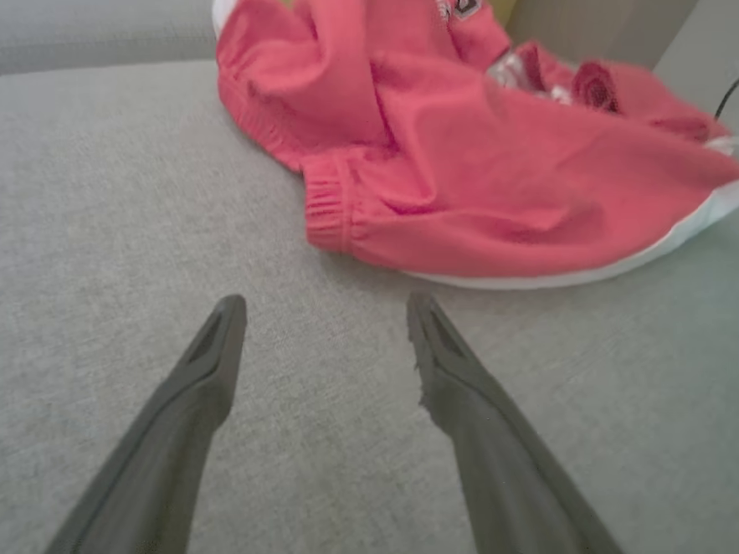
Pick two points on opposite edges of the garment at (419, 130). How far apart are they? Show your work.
Actual size ~ 23.6 cm
Endpoints: (235, 5), (625, 271)
Size in the image = sqrt((625 - 235)**2 + (271 - 5)**2) = 472 px
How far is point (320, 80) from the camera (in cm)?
18.6
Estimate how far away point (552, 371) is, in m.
0.164
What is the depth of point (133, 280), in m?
0.152
